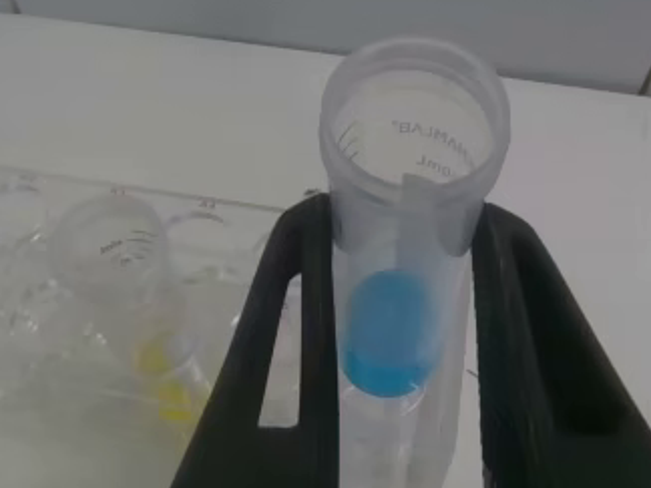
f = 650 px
The range from the camera to the point at 463,27 is 14.8 inches.
The range from the camera to the point at 121,244 is 7.1 inches.
The range from the camera to the point at 87,81 is 15.7 inches.
The range from the camera to the point at 260,173 is 13.9 inches.
The range from the camera to the point at 621,370 is 11.0 inches.
The range from the camera to the point at 418,456 is 10.2 inches.
